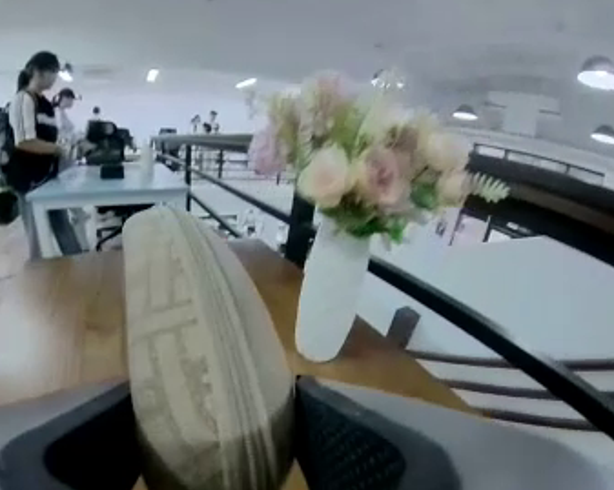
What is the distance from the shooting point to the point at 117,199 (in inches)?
42.01

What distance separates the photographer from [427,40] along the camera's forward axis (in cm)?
388.3

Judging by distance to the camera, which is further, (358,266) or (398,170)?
(358,266)

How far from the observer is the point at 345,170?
20.3cm

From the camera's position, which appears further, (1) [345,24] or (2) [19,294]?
(1) [345,24]

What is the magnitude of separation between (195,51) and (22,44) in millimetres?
2559

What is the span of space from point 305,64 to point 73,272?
4814 millimetres

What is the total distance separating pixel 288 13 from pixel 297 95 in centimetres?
449.5

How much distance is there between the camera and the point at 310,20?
354.7cm

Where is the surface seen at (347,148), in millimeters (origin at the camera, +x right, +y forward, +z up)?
(33, 215, 75)

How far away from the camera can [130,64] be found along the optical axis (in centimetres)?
297.2

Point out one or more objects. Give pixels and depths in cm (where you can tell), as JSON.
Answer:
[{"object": "white vase", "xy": [334, 288], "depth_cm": 32.2}, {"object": "case", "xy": [190, 336]}]

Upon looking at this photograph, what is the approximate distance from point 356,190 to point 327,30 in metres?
4.838

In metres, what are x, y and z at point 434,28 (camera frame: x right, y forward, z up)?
(2.090, 3.529, 3.144)

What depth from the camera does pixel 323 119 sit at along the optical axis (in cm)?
21.7

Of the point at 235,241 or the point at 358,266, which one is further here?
the point at 235,241

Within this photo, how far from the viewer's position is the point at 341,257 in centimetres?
30.7

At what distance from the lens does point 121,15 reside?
2.439 m
